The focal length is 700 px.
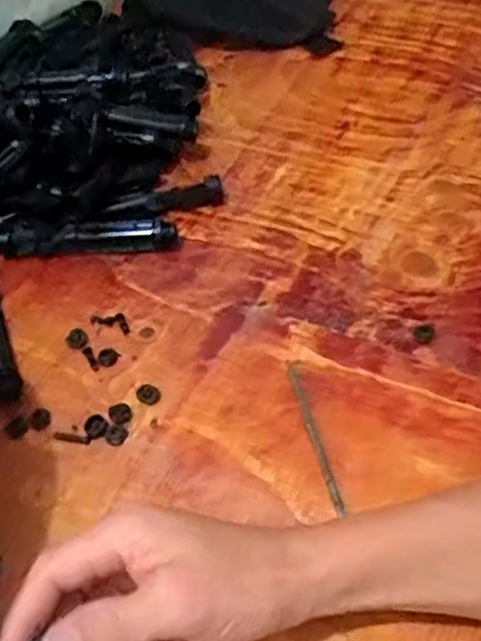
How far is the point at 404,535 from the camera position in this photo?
1.096 feet

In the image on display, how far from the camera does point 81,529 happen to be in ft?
1.38

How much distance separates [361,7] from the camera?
2.585 ft

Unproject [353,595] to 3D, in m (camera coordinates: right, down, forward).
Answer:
(0.053, 0.129, 0.326)

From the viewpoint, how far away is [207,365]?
490mm

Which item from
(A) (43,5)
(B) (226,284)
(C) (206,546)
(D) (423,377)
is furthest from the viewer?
(A) (43,5)

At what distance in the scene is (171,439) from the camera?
1.486 ft

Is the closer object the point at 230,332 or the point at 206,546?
the point at 206,546

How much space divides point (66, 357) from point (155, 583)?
243 mm

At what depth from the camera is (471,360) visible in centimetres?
47.8

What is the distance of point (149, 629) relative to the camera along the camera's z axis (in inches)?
11.31

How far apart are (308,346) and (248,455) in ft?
0.31

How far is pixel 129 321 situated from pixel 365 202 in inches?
8.52

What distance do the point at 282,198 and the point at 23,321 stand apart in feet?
0.77

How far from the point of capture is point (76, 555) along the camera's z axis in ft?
1.04

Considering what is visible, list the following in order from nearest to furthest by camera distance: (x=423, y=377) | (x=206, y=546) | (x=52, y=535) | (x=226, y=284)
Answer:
(x=206, y=546) → (x=52, y=535) → (x=423, y=377) → (x=226, y=284)

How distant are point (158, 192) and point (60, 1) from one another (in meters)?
0.31

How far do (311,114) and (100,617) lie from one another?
50.9 centimetres

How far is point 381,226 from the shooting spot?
1.850 feet

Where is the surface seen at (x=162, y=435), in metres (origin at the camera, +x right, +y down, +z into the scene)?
(-0.051, 0.075, 0.456)

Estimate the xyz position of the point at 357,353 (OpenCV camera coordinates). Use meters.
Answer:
(0.081, 0.023, 0.487)

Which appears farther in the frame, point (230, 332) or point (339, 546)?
point (230, 332)

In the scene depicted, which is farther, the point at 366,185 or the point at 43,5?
the point at 43,5
